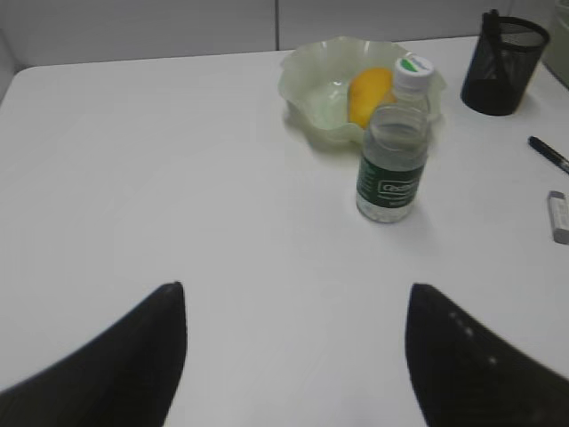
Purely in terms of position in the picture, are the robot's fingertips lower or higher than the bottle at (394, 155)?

Lower

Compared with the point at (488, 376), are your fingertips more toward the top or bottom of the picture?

Top

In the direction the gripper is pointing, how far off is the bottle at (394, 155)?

280 millimetres

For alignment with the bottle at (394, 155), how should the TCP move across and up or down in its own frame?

Right 93 millimetres; down 29 millimetres

